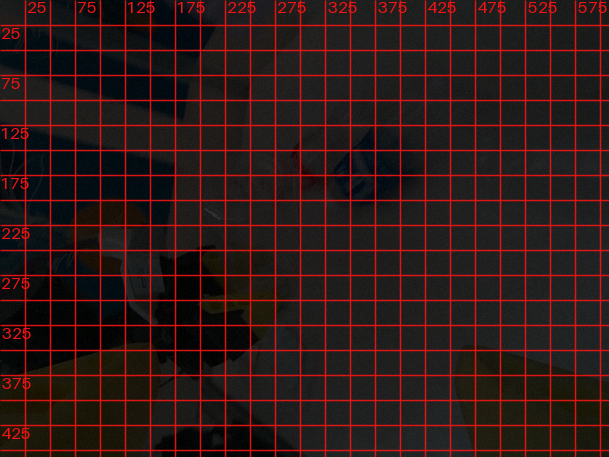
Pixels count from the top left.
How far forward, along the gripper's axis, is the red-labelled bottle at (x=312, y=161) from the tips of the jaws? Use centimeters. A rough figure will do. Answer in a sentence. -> The approach-axis offset between the TCP and the red-labelled bottle at (x=312, y=161) is 42 cm.
